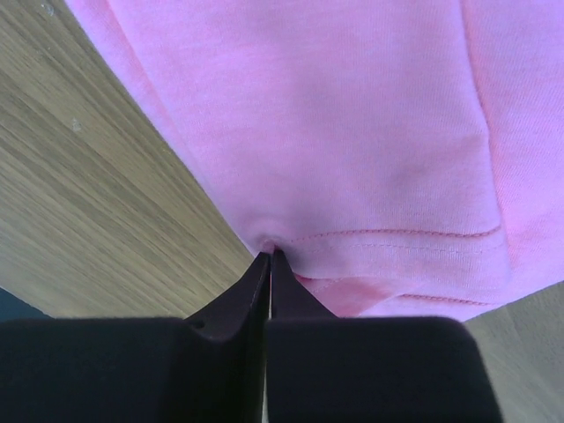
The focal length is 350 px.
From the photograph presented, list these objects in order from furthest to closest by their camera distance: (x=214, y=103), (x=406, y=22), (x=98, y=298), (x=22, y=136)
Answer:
(x=98, y=298) → (x=22, y=136) → (x=214, y=103) → (x=406, y=22)

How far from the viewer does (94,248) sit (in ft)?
0.56

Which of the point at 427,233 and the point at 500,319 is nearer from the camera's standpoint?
the point at 427,233

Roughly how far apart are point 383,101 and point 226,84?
4.6cm

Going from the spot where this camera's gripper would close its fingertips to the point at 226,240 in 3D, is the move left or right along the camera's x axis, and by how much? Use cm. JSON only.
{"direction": "left", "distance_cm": 2.0}

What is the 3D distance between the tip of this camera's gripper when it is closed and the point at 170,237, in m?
0.05

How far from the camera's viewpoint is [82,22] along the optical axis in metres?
0.10

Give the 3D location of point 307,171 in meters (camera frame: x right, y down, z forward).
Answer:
(0.008, -0.015, 0.119)

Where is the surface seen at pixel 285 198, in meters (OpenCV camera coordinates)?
(0.000, -0.006, 0.128)

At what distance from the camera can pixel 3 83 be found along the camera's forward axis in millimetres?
117

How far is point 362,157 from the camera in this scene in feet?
0.37

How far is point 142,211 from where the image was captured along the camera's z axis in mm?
149

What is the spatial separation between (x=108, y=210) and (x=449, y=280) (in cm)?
14.3

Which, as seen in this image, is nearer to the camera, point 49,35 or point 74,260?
point 49,35

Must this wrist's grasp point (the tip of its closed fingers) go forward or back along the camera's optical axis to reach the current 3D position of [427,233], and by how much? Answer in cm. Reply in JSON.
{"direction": "back", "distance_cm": 2.7}

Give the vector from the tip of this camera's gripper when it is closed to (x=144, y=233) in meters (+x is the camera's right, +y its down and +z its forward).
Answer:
(-0.058, -0.011, 0.008)

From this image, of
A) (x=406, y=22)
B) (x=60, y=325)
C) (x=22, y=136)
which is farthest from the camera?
(x=22, y=136)

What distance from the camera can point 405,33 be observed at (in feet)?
0.29

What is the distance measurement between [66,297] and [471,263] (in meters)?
0.21

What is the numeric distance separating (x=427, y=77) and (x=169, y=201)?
0.341 feet

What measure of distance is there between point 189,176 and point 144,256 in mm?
59

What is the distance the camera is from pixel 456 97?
3.76 inches

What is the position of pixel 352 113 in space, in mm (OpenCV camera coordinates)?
(21, -30, 105)

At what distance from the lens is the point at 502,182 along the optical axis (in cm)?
11.0

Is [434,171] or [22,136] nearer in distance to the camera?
[434,171]

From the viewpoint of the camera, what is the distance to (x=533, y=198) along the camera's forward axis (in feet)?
0.37

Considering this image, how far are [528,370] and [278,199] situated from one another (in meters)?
0.18
